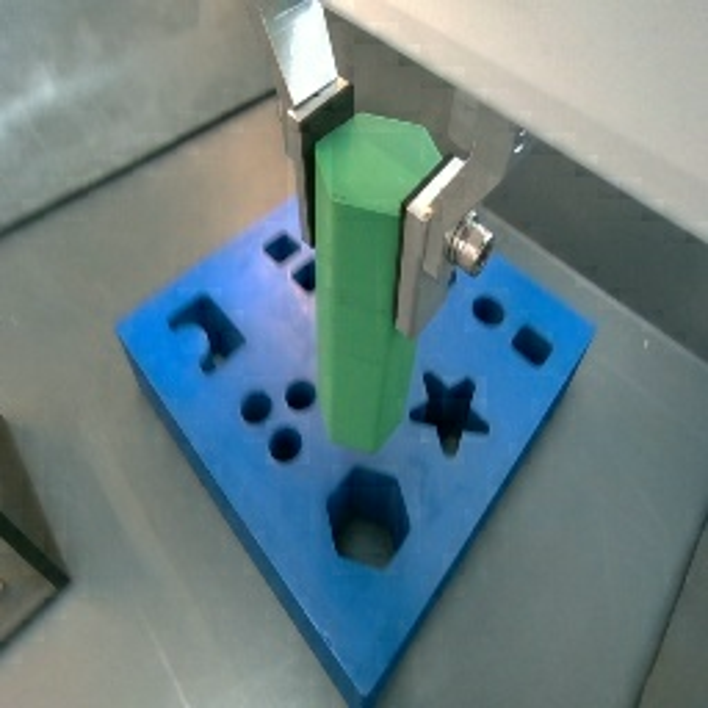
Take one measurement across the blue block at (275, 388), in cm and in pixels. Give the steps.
Real size ~ 23.8 cm
Edge pixels: (141, 306), (483, 516)
Size in the image = sqrt((483 - 141)**2 + (516 - 306)**2) = 401 px
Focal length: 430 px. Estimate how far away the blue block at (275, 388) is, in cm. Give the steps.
Depth = focal length * real size / size in the image = 430 * 23.8 / 401 = 25.5 cm
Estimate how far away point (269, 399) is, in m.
0.259
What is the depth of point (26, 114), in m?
0.422
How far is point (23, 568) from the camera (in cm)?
23.3
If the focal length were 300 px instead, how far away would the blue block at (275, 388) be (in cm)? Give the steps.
Depth = focal length * real size / size in the image = 300 * 23.8 / 401 = 17.8 cm
